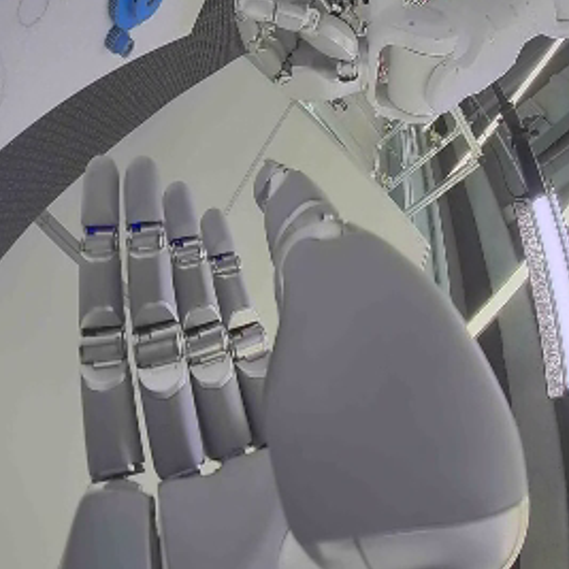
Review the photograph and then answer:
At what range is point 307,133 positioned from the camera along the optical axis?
1.351 m

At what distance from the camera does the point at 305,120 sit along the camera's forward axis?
1.337 meters

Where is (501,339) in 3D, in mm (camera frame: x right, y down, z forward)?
(2053, 439, 2248)

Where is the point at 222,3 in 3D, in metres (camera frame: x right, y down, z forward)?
(-0.102, -0.347, 0.362)

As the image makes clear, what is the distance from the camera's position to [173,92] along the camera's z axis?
1.530ft

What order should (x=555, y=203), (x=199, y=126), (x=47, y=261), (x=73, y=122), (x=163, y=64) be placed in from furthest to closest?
(x=199, y=126)
(x=47, y=261)
(x=555, y=203)
(x=163, y=64)
(x=73, y=122)

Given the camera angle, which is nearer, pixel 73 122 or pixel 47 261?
pixel 73 122

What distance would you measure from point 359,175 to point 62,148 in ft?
4.550

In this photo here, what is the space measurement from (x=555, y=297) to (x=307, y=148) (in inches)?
45.81

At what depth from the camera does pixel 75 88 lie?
209mm

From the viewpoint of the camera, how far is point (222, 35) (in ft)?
1.537

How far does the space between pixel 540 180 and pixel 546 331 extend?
295 millimetres

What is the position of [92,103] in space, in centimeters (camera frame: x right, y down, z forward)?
(-21.9, -16.0, 26.2)

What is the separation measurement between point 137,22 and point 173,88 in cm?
27.6

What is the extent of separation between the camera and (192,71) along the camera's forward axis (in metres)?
0.477

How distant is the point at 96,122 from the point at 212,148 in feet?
3.140

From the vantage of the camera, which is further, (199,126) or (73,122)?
(199,126)

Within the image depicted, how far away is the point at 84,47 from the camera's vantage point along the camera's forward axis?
18.2 centimetres

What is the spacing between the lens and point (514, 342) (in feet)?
6.922

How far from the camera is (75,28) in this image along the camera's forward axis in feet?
0.515

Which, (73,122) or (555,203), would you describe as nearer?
(73,122)

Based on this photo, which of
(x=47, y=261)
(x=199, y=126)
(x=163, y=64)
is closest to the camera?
(x=163, y=64)

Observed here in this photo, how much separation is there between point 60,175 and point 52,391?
851 mm
